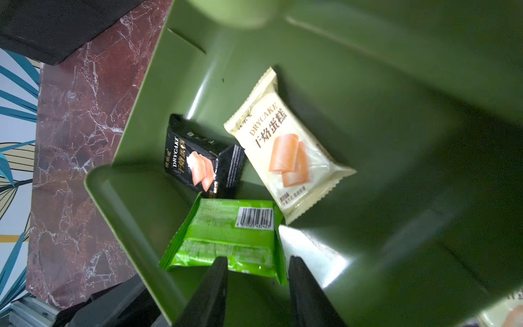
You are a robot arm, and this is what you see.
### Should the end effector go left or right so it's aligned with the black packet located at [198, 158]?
Left

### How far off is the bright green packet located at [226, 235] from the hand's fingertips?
3.1 cm

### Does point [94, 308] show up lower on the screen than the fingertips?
Yes

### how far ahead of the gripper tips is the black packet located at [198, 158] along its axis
6.8 cm

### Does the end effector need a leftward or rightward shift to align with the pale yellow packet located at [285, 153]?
Right

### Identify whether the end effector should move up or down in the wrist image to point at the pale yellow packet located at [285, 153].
Up

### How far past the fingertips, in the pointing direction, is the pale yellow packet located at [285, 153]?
4.7 cm

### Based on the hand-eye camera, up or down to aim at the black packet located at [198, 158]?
Up

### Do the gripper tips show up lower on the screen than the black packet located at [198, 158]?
Yes

